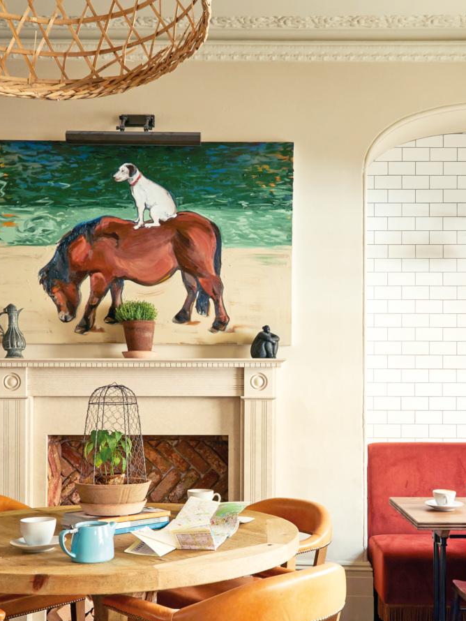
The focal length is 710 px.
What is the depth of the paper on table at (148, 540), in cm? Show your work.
Edge pixels: (126, 548), (177, 548)
True size ≈ 15.1 cm
Apparent size = 177 - 126 = 51 px
Depth = focal length × true size / apparent size = 710 × 15.1 / 51 = 210.2 cm
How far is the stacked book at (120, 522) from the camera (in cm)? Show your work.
Edge pixels: (60, 524), (169, 516)
True size ≈ 38.7 cm
Apparent size = √((169 - 60)² + (524 - 516)²) = 109 px
Depth = focal length × true size / apparent size = 710 × 38.7 / 109 = 252.1 cm
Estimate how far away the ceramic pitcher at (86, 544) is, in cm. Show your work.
Edge pixels: (59, 541), (113, 541)
True size ≈ 14.8 cm
Apparent size = 113 - 59 = 54 px
Depth = focal length × true size / apparent size = 710 × 14.8 / 54 = 194.6 cm
